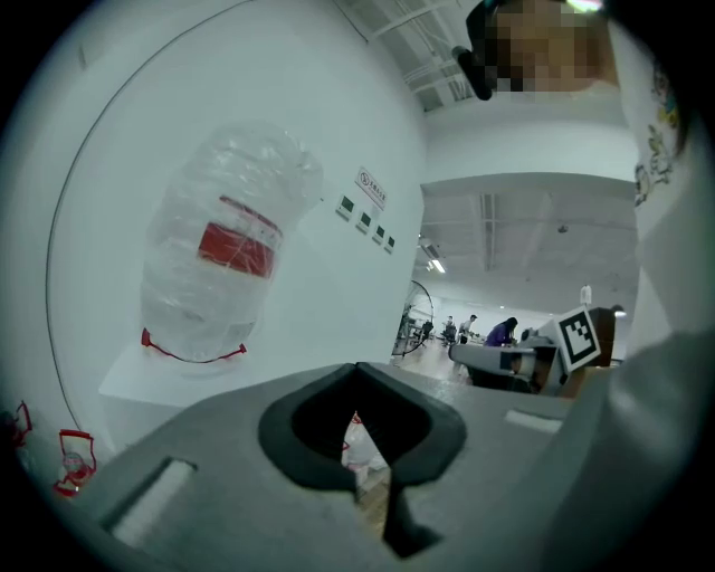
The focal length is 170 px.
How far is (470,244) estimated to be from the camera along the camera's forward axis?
4134 mm

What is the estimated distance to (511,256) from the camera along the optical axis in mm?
3977

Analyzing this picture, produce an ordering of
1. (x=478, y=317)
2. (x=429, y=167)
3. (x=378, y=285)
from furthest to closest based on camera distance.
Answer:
1. (x=478, y=317)
2. (x=429, y=167)
3. (x=378, y=285)

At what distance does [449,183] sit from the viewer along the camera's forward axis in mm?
1189

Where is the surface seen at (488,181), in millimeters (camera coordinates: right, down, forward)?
(1047, -811, 1011)

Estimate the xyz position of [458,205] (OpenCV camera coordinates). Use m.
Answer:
(2.201, -1.702, 3.129)

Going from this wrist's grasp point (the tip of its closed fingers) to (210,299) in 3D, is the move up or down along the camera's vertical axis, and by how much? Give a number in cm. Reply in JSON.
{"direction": "up", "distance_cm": 2.8}

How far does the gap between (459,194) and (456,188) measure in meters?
0.084

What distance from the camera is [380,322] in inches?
40.10

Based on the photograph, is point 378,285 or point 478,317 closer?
point 378,285

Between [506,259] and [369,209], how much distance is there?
18.853 ft

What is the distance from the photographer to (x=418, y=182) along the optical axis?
1257 millimetres

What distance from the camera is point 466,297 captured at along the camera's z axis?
5.163 meters

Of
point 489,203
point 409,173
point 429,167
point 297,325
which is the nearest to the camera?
point 297,325

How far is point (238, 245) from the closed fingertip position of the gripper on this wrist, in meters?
0.256

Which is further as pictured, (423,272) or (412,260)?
(423,272)

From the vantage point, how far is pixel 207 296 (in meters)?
0.207

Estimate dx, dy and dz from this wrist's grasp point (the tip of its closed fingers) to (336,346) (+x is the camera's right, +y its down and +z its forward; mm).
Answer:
(-102, 246, 654)

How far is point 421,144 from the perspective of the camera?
1.287 meters

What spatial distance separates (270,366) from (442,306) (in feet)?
20.102

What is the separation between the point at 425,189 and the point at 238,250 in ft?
5.167

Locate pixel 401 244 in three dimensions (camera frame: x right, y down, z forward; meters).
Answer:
(0.306, -0.270, 1.112)

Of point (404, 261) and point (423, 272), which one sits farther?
point (423, 272)

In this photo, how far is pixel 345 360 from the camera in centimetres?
81.8

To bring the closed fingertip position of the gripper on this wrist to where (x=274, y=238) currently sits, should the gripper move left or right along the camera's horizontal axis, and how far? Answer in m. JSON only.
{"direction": "left", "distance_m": 0.166}

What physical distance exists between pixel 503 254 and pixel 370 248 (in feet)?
17.709

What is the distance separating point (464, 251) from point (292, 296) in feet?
17.631
